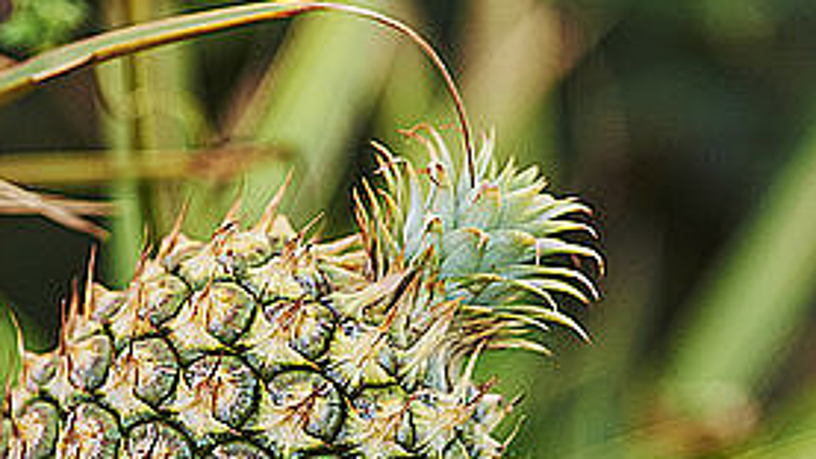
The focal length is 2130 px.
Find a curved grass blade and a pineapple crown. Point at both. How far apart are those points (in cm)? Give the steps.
Curved grass blade: pixel (145, 42), depth ≈ 51.6 cm
Pineapple crown: pixel (481, 242), depth ≈ 54.0 cm
Gap in the image plane ≈ 9.5 cm
Depth gap = 54.0 − 51.6 = 2.4 cm
Total distance = √(gap in the image plane² + depth gap²) = √(9.5² + 2.4²) = 9.8 cm
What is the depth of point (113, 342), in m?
0.548
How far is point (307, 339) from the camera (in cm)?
53.5
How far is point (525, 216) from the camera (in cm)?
54.2
